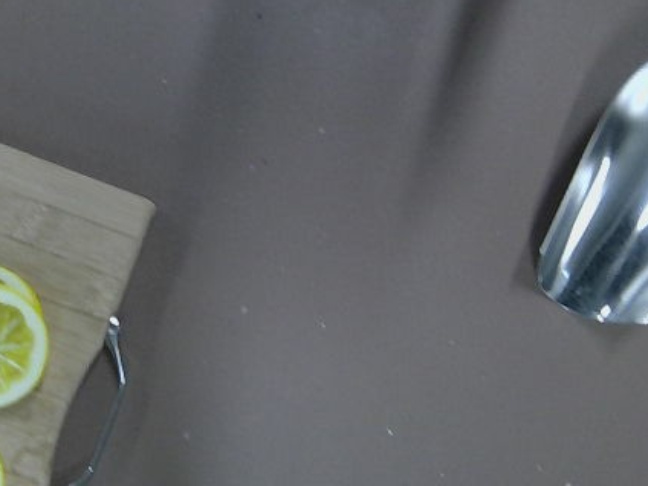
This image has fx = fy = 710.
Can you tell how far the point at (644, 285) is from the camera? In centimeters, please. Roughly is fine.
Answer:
About 37 centimeters.
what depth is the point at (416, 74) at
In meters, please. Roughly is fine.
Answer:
About 0.38 meters.
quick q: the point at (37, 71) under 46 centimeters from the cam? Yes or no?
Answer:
Yes.
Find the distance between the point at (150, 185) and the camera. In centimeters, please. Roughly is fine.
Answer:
About 37 centimeters.
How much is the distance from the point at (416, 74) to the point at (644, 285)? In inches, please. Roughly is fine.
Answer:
About 6 inches.
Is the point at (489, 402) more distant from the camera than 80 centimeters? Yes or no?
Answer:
No.
